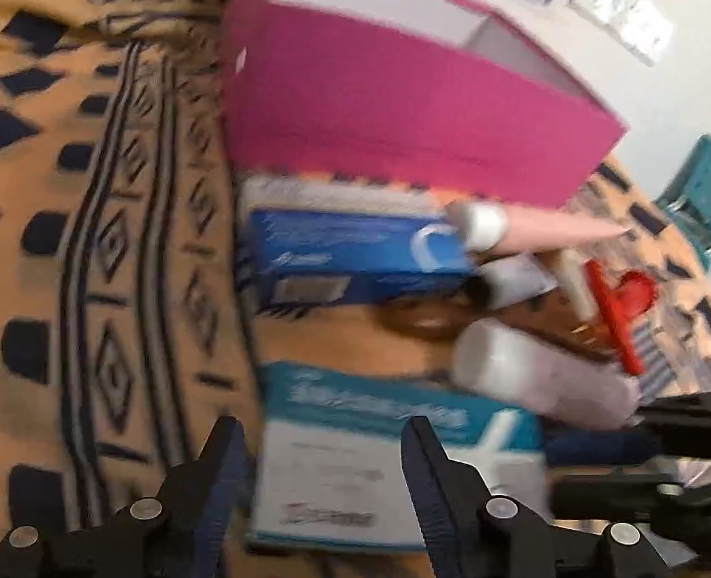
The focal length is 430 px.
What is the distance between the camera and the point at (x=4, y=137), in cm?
19.5 cm

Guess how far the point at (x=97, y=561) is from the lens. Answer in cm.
5.6 cm

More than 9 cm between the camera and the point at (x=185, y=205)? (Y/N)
Y

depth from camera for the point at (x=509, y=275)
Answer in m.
0.224 m

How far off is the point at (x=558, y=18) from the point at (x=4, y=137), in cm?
64.8 cm

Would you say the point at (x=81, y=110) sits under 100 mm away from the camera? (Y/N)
N

